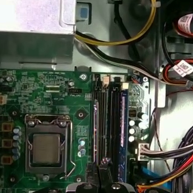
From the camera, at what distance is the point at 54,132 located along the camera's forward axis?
24.3 centimetres

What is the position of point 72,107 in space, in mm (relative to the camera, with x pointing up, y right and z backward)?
(-12, -28, -250)

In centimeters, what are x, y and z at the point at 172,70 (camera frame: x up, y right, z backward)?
(2.8, 8.0, -23.2)

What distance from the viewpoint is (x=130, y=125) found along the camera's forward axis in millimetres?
247

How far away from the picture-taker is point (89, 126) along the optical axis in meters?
0.254

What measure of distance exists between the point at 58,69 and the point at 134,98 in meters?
0.096

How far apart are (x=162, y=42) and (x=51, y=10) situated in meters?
0.128

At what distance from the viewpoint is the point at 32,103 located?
244 mm

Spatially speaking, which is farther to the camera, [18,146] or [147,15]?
[147,15]

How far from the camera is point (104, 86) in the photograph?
243mm

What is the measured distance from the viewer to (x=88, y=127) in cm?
25.4

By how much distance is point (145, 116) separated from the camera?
0.253 meters

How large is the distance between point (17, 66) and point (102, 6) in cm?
12.5

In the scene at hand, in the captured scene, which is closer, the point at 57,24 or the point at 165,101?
the point at 57,24

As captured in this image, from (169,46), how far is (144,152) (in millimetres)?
129

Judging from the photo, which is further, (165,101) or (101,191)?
(165,101)

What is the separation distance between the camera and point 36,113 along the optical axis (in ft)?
0.804
